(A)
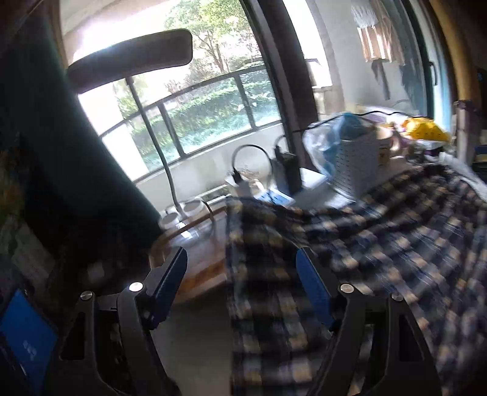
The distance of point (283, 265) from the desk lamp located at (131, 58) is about 0.285 m.
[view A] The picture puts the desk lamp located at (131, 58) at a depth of 0.123 m.
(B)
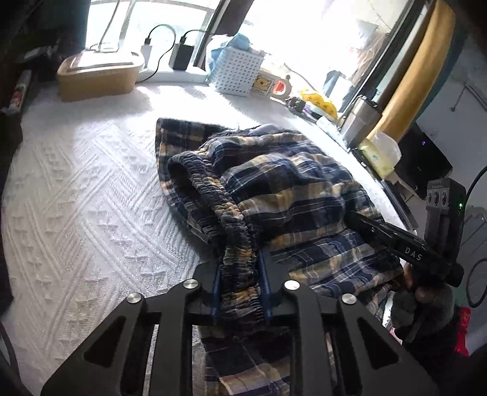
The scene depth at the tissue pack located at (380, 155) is 0.399 m.
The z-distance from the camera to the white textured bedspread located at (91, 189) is 0.124 m.
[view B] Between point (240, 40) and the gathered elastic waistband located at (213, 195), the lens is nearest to the gathered elastic waistband located at (213, 195).
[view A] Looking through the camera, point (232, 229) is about 0.222 m away.
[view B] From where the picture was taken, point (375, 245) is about 0.164 m away.
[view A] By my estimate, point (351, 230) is 0.231 m from the camera.
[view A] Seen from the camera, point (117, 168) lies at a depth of 0.224 m.
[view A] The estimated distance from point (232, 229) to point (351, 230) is 0.168 m.
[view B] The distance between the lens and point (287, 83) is 0.447 m.
